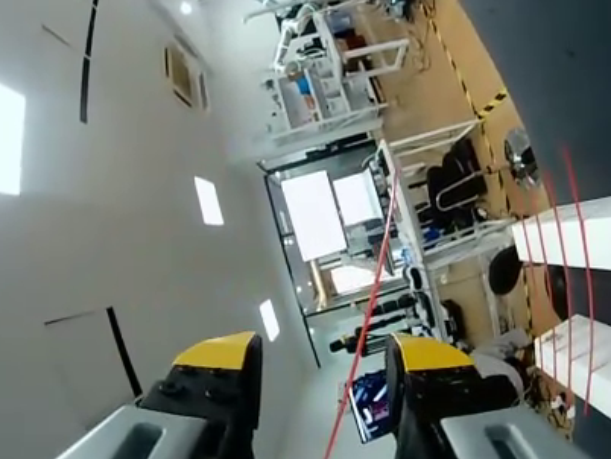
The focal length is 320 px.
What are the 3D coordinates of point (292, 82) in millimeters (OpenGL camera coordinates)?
(-224, 2289, -4656)

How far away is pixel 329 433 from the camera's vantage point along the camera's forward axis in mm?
3611

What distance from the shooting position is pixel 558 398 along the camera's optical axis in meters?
1.386

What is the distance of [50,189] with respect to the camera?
140.5 cm

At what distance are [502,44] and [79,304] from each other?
209.1cm

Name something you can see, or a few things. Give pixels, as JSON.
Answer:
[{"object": "thin red strap", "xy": [356, 359]}]

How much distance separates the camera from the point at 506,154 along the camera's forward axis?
5.396ft

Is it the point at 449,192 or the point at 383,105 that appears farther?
the point at 383,105

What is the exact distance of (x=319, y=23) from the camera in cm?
277.6

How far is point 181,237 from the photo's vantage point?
2979mm

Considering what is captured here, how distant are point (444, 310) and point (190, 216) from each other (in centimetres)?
330.5

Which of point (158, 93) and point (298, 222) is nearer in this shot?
point (298, 222)

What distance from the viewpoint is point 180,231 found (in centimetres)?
297.6

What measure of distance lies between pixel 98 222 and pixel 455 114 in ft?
9.049

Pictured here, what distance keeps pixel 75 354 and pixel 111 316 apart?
1.434ft

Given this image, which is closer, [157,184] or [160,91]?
[157,184]

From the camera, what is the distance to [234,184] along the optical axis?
16.333 ft

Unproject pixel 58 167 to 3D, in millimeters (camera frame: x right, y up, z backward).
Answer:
(-1502, 323, -1485)
